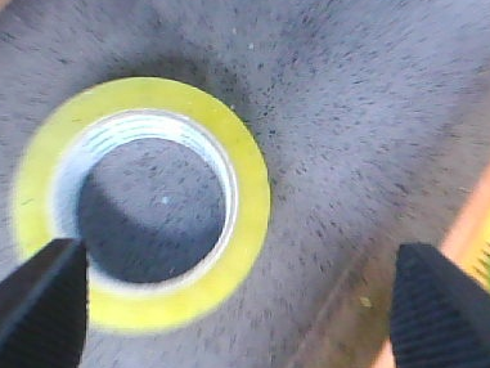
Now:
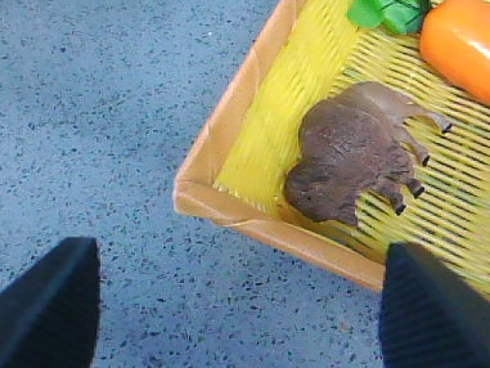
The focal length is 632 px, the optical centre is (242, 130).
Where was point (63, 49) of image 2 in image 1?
hidden
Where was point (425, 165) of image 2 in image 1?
out of view
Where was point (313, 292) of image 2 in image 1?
out of view
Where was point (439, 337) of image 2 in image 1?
on the gripper
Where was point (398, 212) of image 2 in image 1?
out of view
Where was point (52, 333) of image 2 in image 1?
on the gripper
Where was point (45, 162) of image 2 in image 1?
out of view
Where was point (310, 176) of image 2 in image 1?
out of view
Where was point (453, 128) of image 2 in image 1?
out of view
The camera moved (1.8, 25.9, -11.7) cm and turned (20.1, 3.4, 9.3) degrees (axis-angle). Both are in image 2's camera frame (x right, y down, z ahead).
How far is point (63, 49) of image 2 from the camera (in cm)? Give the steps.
In image 1: hidden, so can't triangulate
Estimated depth: about 35.6 cm
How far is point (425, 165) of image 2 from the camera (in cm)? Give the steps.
In image 1: out of view, so can't triangulate
Estimated depth: about 31.1 cm
